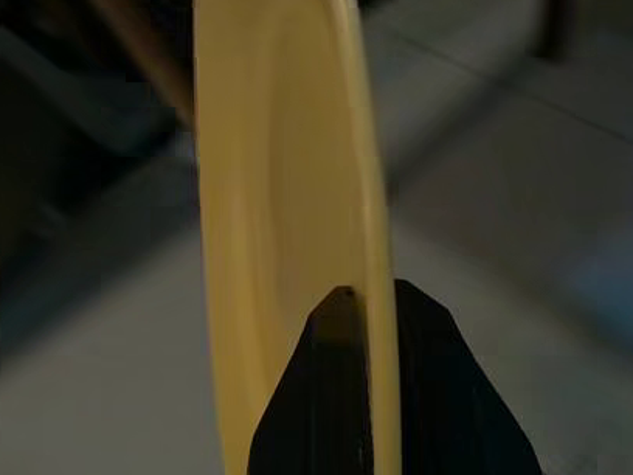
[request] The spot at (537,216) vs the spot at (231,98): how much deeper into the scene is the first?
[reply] 71cm
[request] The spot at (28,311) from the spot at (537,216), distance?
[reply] 76cm
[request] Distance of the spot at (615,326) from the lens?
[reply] 80cm
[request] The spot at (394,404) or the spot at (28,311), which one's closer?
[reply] The spot at (394,404)
